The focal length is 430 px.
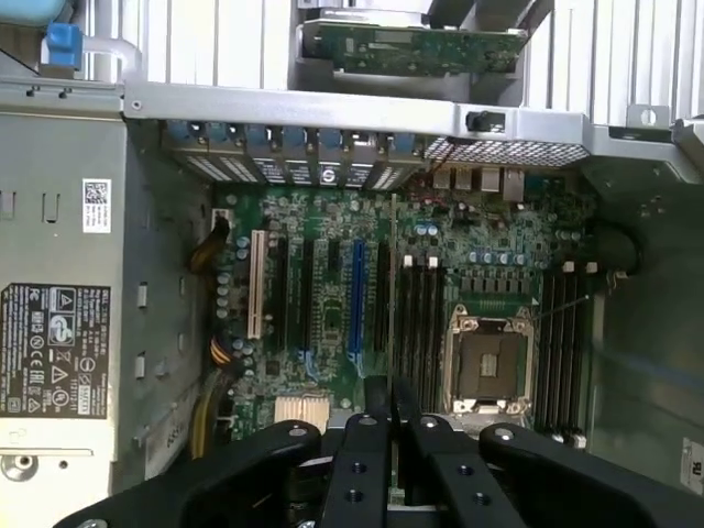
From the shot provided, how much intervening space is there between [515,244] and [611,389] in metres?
0.144

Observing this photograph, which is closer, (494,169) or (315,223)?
(494,169)

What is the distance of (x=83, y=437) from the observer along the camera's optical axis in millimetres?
208

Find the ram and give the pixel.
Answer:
(393, 287)

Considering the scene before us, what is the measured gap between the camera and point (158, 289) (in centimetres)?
25.7

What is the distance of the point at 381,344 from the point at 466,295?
85 millimetres

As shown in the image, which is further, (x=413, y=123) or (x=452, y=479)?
(x=413, y=123)

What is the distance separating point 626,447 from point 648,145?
23.9 centimetres

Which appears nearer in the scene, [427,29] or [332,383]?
[427,29]

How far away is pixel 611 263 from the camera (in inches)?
14.03

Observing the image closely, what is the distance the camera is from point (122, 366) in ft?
0.699

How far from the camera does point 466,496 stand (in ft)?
0.244

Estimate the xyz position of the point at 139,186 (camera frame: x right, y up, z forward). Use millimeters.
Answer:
(-109, 43, 222)

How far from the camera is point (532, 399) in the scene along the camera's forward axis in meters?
0.376

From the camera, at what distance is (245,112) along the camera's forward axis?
20.4 cm

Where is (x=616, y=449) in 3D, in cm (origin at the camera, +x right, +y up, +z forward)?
(21.7, -14.7, 35.0)

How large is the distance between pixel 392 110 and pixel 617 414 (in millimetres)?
311

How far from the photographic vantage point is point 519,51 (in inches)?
12.43

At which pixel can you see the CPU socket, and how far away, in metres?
(488, 362), 0.373 metres
